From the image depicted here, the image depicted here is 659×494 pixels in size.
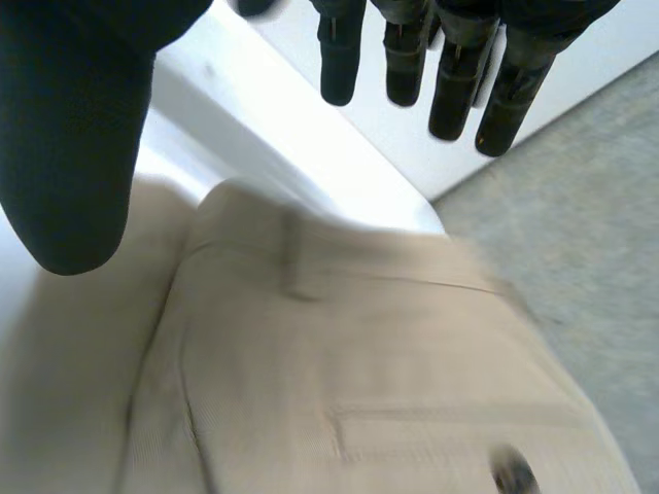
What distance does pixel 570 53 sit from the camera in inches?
27.03

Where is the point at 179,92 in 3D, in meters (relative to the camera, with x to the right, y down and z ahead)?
(-0.155, -0.161, 0.429)

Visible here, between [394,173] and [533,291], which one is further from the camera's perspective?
[394,173]

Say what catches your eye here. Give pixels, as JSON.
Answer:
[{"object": "shorts", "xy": [340, 372]}]

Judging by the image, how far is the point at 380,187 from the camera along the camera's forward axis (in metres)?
0.679

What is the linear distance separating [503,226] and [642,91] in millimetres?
323

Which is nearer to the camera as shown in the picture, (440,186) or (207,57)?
(207,57)

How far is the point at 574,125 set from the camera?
2.468 feet

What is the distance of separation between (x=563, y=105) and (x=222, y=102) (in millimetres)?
642

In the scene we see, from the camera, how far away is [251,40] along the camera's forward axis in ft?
2.069

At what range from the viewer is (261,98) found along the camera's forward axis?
0.545 metres

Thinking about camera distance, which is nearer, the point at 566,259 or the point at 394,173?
the point at 566,259

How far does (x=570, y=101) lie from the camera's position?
0.754 meters

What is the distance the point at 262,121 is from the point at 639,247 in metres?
0.565

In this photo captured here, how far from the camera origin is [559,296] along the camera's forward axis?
629 millimetres

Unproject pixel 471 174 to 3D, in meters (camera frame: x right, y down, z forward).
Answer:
(0.306, -0.146, 0.854)

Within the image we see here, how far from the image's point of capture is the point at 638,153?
0.647 m

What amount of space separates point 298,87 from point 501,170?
0.444m
